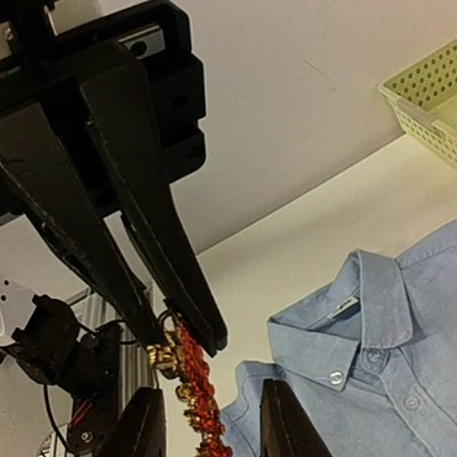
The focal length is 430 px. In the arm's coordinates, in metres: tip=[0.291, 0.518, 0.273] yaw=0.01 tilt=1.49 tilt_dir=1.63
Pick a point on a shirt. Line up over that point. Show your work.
Shirt: pixel (451, 361)
Where the gripper would land: (208, 405)
Error right in the image ≈ 0.081 m
Error up in the image ≈ 0.123 m
Image right, in the arm's axes = (cos(yaw), sin(yaw)) = (cos(0.01), sin(0.01)) = (1.000, 0.010)
Image up, in the arm's axes = (-sin(yaw), cos(yaw)) = (-0.010, 1.000)
Move = error right * image right + error up * image up = 0.081 * (1.000, 0.010) + 0.123 * (-0.010, 1.000) = (0.080, 0.124) m
Goal = tip + move = (0.291, 0.518) + (0.080, 0.124) = (0.371, 0.642) m
Distance to move = sqrt(0.080^2 + 0.124^2) = 0.148 m
Lined up to begin with (within 0.02 m)? 0.148 >= 0.02, so no
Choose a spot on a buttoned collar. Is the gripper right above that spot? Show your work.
Buttoned collar: pixel (311, 342)
Where the gripper would land: (208, 405)
Error right in the image ≈ -0.032 m (as if seen from straight overhead; perspective puts the point's pixel right of the landing spot)
Error up in the image ≈ 0.192 m
Image right, in the arm's axes = (cos(yaw), sin(yaw)) = (cos(0.01), sin(0.01)) = (1.000, 0.010)
Image up, in the arm's axes = (-sin(yaw), cos(yaw)) = (-0.010, 1.000)
Move = error right * image right + error up * image up = -0.032 * (1.000, 0.010) + 0.192 * (-0.010, 1.000) = (-0.034, 0.192) m
Goal = tip + move = (0.291, 0.518) + (-0.034, 0.192) = (0.257, 0.710) m
Distance to move = sqrt((-0.034)^2 + 0.192^2) = 0.195 m
Lined up (within 0.02 m)? 0.195 >= 0.02, so no
